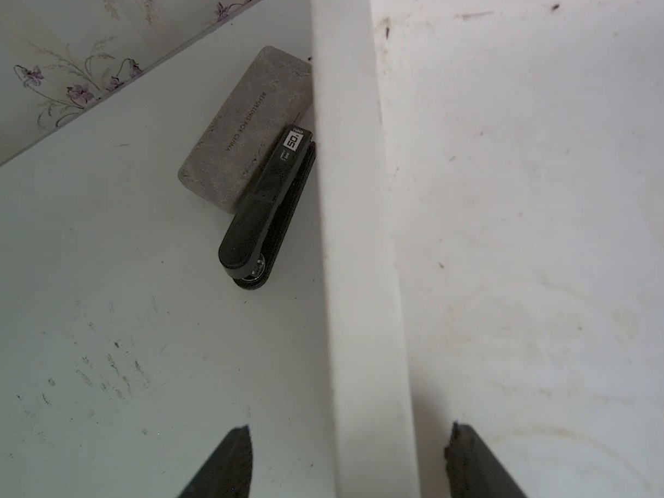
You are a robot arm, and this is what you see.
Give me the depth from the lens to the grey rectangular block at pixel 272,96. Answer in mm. ~362 mm
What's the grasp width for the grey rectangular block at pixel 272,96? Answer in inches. ~2.6 in
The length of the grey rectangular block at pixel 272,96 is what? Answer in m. ~0.160 m
